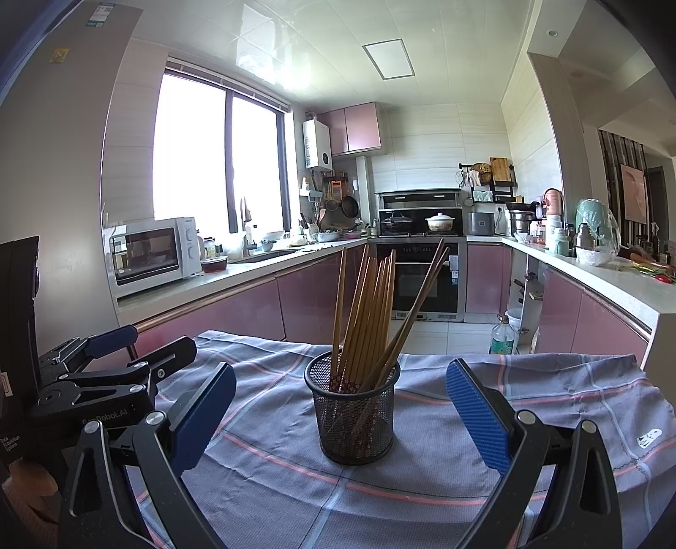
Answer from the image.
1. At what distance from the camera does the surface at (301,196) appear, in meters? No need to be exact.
2.33 meters.
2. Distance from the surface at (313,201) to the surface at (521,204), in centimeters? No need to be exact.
187 centimeters.
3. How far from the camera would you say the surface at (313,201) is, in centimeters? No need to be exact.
243 centimeters.
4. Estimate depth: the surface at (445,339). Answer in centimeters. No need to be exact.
195 centimeters.
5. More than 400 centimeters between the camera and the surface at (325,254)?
No.
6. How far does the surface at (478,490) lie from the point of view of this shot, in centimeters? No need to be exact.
16 centimeters.
